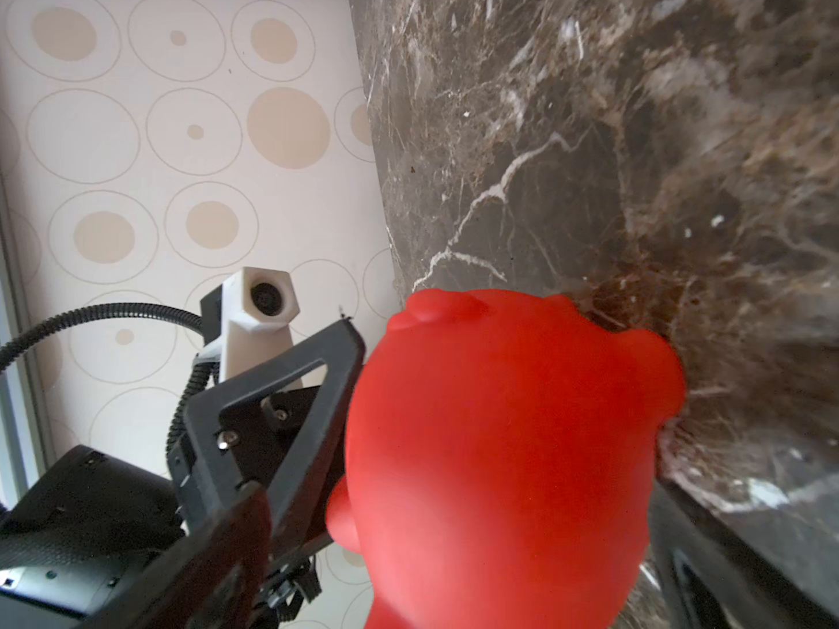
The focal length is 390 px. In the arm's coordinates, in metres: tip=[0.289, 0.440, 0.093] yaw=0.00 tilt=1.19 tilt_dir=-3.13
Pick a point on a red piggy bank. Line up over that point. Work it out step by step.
Red piggy bank: at (486, 457)
Spot straight below the gripper: (656, 427)
Error right in the image ≈ -0.003 m
Error up in the image ≈ 0.008 m (as if seen from straight overhead; perspective puts the point's pixel below the landing spot)
Image right, in the arm's axes = (cos(yaw), sin(yaw)) = (cos(0.00), sin(0.00)) = (1.000, 0.000)
Image up, in the arm's axes = (-sin(yaw), cos(yaw)) = (0.000, 1.000)
Move = error right × image right + error up × image up = -0.003 × (1.000, 0.000) + 0.008 × (0.000, 1.000) = (-0.003, 0.008) m
Target = tip + move = (0.289, 0.440) + (-0.003, 0.008) = (0.286, 0.448) m
Length of the move = √((-0.003)² + 0.008²) = 0.009 m
Lined up before the move (within 0.02 m)? 0.009 < 0.02, so yes
